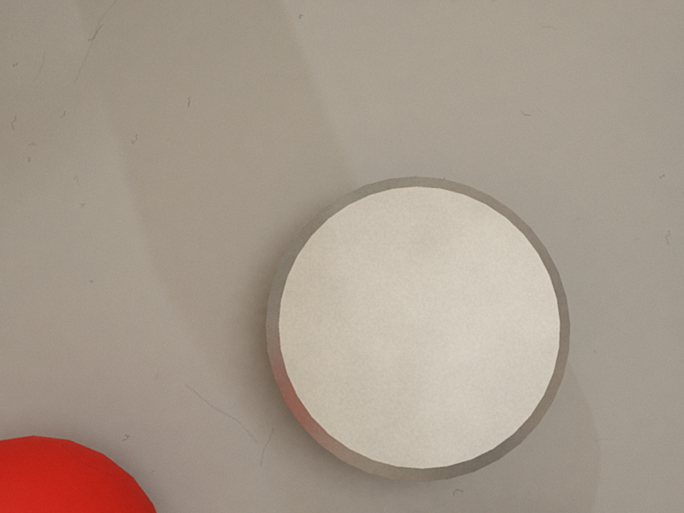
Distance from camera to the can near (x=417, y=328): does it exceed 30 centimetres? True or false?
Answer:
false
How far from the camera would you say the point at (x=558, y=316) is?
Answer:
21.1 centimetres
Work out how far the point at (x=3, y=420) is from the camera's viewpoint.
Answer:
24.2 centimetres
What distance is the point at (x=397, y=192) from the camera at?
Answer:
21.7 centimetres
